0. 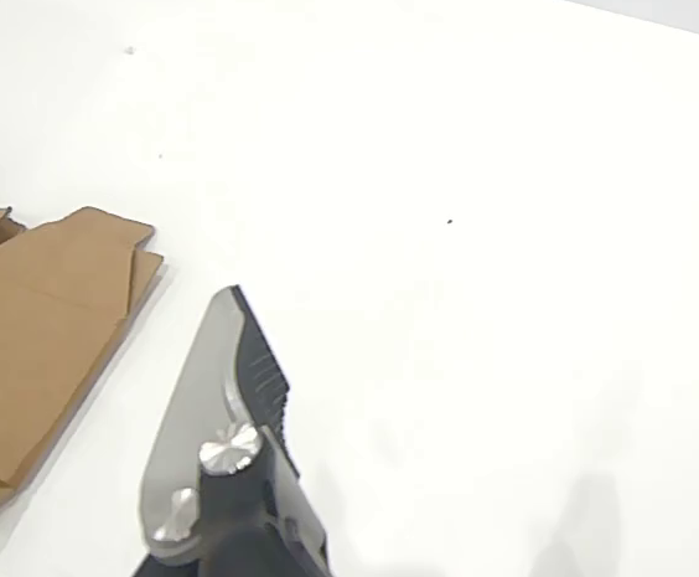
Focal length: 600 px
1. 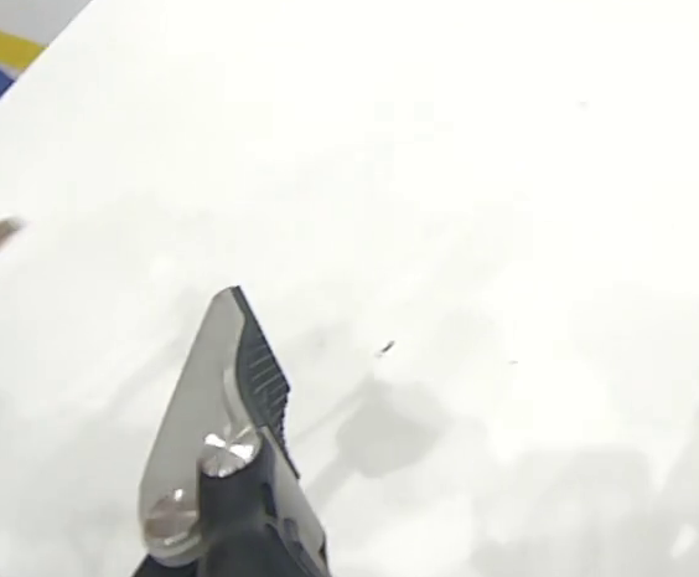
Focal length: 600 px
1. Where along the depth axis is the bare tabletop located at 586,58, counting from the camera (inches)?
about 15.2 inches
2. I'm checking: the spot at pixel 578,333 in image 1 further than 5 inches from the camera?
yep
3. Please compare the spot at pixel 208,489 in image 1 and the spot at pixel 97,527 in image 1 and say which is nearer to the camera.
the spot at pixel 208,489 in image 1
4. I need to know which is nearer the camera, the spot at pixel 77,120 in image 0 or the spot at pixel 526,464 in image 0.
the spot at pixel 526,464 in image 0
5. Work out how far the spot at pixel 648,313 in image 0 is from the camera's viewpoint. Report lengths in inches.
about 11.4 inches
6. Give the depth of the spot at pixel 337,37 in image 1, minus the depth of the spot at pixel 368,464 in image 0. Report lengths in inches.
8.9 inches
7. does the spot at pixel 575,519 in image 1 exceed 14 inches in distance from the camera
nope
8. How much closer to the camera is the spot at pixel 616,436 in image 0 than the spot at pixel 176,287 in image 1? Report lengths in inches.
7.4 inches
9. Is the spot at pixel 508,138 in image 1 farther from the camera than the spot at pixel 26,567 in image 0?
yep
